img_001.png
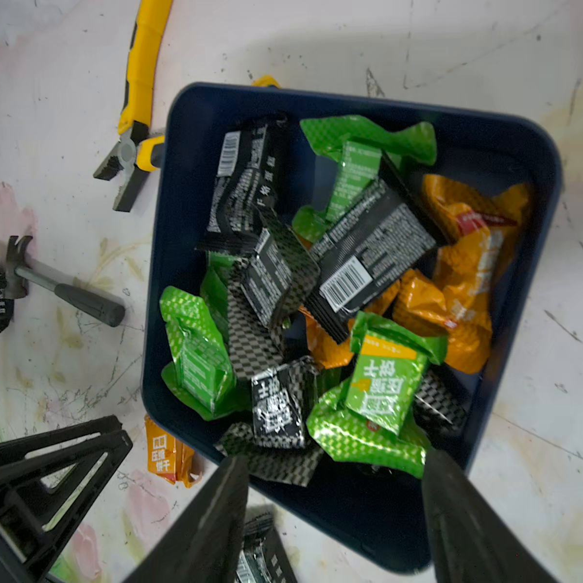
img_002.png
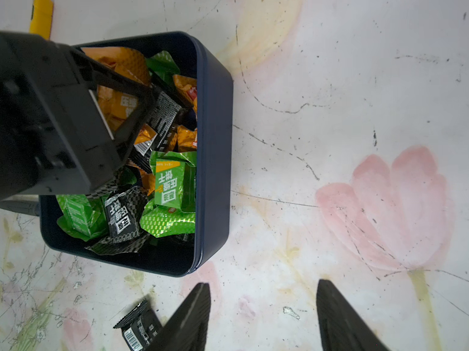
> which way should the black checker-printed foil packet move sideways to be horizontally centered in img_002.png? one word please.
right
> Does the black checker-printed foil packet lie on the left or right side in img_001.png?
right
